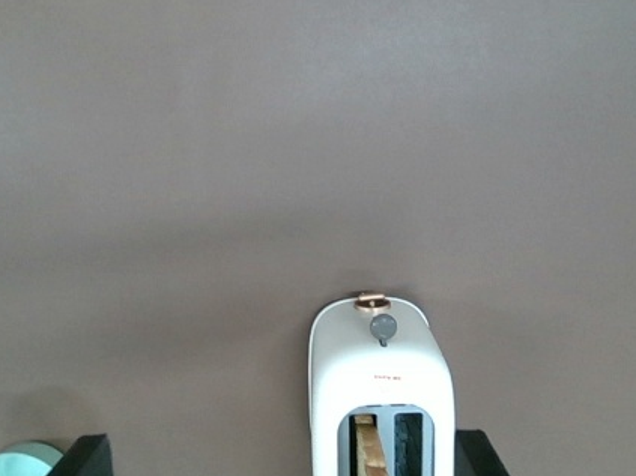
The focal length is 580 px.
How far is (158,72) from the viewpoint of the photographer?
618 millimetres

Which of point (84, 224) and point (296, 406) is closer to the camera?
point (84, 224)

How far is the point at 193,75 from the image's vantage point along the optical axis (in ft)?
2.029

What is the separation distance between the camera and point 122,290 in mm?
670

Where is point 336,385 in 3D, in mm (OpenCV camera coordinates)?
(16, 134, 532)

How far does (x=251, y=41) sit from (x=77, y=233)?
28.9cm

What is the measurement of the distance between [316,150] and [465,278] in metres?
0.223

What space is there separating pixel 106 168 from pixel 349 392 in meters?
0.358

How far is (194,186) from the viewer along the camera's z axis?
0.643 m

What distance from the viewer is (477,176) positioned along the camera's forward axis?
638 mm

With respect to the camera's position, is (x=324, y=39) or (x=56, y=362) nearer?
(x=324, y=39)

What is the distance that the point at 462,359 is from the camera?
2.247 feet

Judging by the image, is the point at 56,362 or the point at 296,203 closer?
the point at 296,203

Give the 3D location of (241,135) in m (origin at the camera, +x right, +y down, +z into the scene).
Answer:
(-0.083, -0.111, 0.631)

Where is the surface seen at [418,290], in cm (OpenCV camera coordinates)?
(11.5, 6.0, 66.7)

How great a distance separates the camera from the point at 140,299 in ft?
2.206

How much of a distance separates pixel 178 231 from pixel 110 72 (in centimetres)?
18.5

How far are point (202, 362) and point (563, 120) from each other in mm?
490

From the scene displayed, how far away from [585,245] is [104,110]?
554mm

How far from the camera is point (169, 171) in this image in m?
0.640

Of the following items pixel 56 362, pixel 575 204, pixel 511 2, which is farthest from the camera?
pixel 56 362

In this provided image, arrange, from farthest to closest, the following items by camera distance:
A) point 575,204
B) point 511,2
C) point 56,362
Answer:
point 56,362, point 575,204, point 511,2

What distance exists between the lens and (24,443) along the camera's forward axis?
0.712 meters
